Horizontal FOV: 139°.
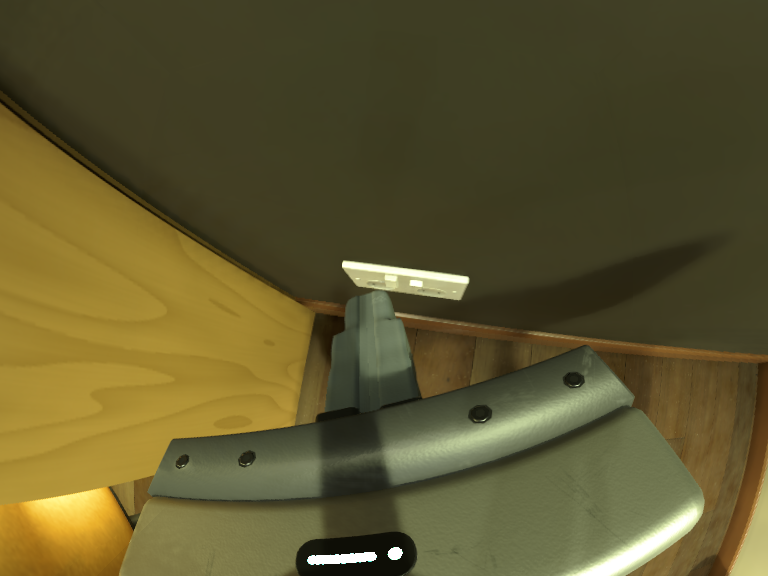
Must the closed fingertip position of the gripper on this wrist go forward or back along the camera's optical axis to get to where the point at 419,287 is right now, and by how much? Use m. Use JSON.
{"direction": "forward", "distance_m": 0.216}

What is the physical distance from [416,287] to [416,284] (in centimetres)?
1.6

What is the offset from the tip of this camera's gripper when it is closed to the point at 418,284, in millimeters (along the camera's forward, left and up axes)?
(202, -45, 15)

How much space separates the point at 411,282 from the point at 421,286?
0.040 feet

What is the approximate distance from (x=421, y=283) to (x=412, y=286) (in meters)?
0.018

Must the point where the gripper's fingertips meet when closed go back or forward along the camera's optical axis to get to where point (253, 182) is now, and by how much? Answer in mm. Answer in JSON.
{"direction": "forward", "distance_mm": 61}

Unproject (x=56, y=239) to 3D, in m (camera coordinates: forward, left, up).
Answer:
(0.156, 0.265, 0.039)

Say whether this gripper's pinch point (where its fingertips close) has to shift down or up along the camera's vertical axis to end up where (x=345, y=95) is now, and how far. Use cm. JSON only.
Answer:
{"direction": "up", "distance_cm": 9.7}

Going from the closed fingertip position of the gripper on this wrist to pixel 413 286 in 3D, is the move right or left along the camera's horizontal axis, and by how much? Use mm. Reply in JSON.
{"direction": "right", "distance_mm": 40}

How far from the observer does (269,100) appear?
12.9 cm

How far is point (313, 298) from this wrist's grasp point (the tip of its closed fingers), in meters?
0.535

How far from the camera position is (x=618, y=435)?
0.128 feet

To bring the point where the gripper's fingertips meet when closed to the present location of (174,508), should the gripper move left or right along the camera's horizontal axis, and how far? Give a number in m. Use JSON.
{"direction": "left", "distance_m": 0.039}

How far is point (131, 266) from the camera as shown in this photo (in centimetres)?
24.6

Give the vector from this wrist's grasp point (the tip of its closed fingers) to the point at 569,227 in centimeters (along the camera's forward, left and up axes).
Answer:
(4.2, -13.6, 5.4)

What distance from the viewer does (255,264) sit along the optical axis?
461mm

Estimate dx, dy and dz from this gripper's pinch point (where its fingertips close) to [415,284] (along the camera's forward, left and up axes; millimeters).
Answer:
(203, -41, 15)

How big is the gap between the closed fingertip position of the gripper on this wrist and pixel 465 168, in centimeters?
9.2

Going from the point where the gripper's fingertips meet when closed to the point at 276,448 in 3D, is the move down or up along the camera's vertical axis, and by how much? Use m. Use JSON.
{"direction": "down", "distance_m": 0.024}

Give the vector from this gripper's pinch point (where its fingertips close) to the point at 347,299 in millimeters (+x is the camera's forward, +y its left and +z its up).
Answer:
(454, 64, -11)
